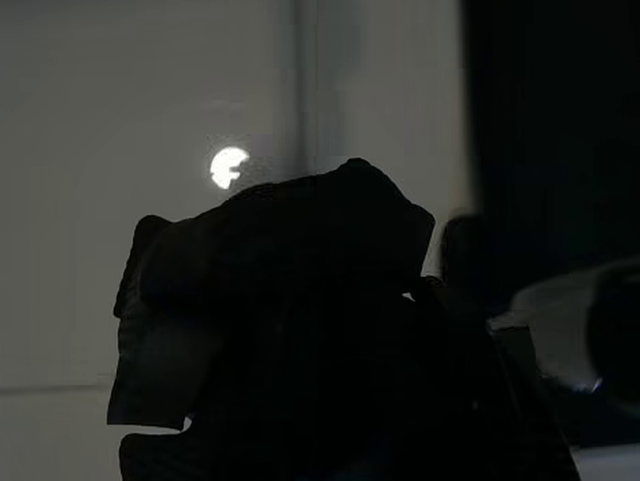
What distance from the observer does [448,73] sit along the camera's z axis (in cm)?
63.4

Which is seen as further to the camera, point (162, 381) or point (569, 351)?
point (569, 351)

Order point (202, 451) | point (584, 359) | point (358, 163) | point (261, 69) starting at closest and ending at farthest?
point (202, 451) → point (358, 163) → point (584, 359) → point (261, 69)

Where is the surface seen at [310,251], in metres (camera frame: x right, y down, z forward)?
(-0.001, 0.002, 0.083)

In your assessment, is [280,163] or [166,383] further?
[280,163]

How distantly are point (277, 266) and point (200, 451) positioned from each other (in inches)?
1.03

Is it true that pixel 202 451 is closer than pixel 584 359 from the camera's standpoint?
Yes

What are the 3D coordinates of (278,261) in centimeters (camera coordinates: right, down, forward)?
(-0.6, 0.3, 8.0)

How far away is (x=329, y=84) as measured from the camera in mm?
624

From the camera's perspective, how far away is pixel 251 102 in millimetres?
620

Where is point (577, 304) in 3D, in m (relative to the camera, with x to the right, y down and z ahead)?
(0.156, 0.039, 0.338)

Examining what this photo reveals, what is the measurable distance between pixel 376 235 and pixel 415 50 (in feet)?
1.94

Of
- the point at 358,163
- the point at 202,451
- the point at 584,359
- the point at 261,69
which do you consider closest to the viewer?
the point at 202,451

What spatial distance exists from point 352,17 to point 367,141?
141 millimetres

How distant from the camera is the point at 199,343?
79 millimetres

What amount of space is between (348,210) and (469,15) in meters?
0.62

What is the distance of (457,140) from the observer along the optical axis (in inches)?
25.32

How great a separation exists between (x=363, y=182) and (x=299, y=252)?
0.02 m

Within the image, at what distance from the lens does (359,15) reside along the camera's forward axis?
620 mm

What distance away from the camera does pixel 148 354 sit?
0.267 feet

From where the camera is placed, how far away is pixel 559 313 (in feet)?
1.01

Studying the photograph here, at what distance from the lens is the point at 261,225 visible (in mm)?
82

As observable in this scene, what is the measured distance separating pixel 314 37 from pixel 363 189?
0.57 metres
